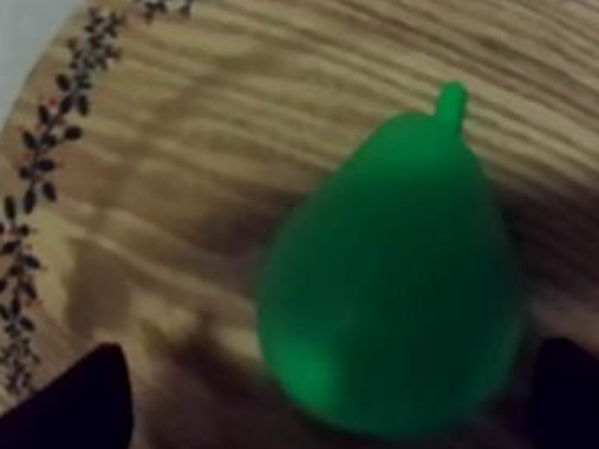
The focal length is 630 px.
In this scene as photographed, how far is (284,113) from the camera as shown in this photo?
0.20 meters

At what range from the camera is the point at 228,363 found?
0.21 metres

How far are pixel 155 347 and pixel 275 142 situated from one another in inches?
3.43

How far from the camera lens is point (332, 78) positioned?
19.0cm

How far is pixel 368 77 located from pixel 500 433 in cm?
12.0

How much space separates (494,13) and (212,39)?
0.09 m

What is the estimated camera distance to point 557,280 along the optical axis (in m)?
0.18

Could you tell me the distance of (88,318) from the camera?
0.752ft

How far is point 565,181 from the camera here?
0.565ft

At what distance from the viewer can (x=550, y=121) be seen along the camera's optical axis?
171 millimetres

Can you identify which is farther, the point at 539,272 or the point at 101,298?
the point at 101,298

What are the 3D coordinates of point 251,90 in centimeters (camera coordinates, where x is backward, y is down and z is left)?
(-19.8, -4.3, 1.5)

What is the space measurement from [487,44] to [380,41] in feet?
0.11

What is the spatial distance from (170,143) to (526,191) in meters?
0.12

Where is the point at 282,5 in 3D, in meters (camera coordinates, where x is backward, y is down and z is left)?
(-0.191, -0.069, 0.006)

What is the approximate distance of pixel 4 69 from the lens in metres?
0.24

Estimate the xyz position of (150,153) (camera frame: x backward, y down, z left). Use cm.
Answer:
(-21.2, -2.4, 5.1)

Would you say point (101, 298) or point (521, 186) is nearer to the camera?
point (521, 186)

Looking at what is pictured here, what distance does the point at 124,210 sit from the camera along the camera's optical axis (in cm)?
21.9
